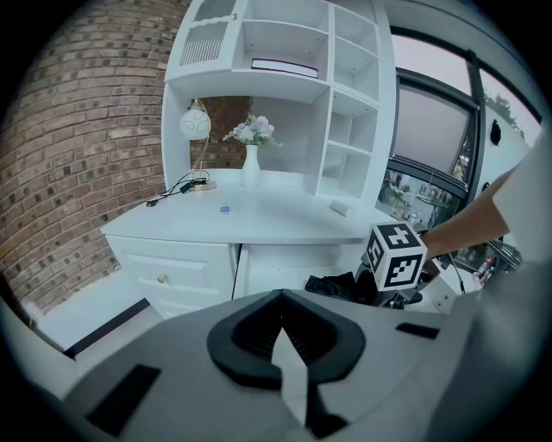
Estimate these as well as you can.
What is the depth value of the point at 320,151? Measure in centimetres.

Around 52.4 centimetres.

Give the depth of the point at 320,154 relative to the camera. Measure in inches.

Around 20.6 inches.

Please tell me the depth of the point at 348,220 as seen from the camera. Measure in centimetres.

Around 36.8 centimetres.

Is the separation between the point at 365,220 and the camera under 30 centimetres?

No.

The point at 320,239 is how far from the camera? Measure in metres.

Around 0.269 metres.

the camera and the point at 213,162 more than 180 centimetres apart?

No.

